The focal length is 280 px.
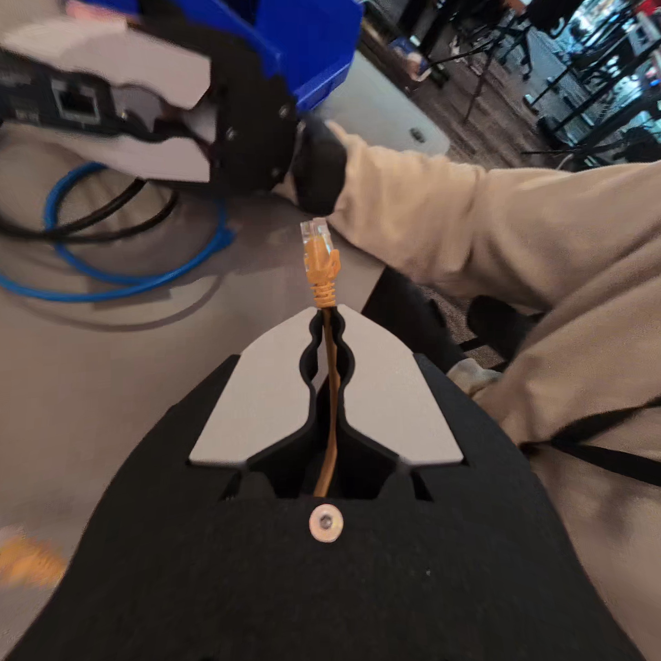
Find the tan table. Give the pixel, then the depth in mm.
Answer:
(107, 375), 210 mm

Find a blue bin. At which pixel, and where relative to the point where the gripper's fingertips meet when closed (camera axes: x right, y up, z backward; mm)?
(304, 46), offset (-37, 402, -259)

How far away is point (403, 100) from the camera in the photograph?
0.526 m

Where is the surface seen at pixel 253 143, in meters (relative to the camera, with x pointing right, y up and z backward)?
(-0.057, 0.137, -0.204)

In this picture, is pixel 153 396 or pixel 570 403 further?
pixel 570 403

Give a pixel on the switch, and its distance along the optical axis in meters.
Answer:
(67,103), 0.137 meters

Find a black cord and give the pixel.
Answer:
[89,221]

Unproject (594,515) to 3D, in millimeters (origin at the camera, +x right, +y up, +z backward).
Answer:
(207, -145, -217)

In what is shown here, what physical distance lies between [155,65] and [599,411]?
398 mm

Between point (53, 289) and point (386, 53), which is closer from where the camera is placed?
point (53, 289)

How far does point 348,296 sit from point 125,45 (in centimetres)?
24.9

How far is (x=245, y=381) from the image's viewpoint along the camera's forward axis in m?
0.084

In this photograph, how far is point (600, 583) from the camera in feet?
0.659

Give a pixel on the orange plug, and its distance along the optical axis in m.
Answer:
(319, 255), 0.119 m

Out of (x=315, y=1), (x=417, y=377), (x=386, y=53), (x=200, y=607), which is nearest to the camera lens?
(x=200, y=607)

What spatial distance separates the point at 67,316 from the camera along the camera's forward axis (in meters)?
0.212

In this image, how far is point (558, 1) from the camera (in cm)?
246.0

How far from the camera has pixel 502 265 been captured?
13.85 inches

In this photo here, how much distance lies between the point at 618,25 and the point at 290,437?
5482 mm

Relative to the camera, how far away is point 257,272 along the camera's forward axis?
11.39 inches

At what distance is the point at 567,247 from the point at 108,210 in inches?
16.82

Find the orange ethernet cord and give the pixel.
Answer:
(335, 394)

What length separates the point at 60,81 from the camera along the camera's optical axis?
0.131 metres
